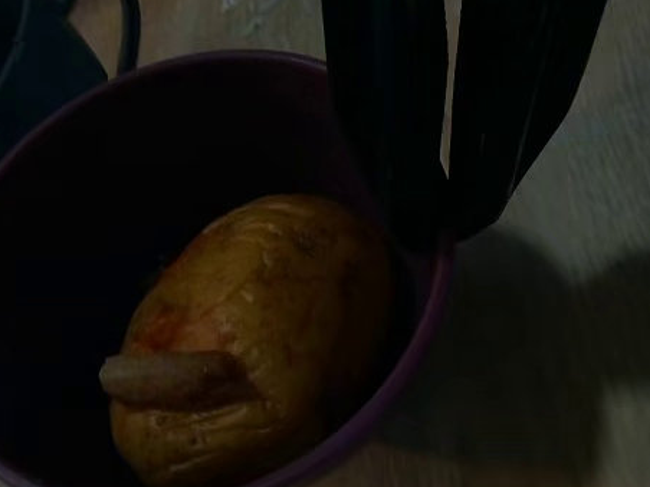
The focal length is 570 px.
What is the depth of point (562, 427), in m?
0.12
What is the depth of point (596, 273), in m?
0.13
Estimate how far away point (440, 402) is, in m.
0.13
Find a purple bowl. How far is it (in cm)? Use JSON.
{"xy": [10, 425], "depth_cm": 10.3}
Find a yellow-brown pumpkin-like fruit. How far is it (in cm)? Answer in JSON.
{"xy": [248, 354], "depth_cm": 10.2}
